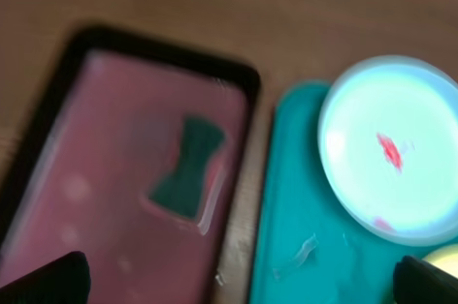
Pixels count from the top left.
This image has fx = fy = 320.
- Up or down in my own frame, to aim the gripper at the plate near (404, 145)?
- down
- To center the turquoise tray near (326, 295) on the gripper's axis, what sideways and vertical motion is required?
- right 78 millimetres; down 170 millimetres
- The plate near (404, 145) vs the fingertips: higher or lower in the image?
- higher
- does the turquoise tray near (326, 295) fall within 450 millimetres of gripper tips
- yes
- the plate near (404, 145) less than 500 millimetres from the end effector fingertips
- yes
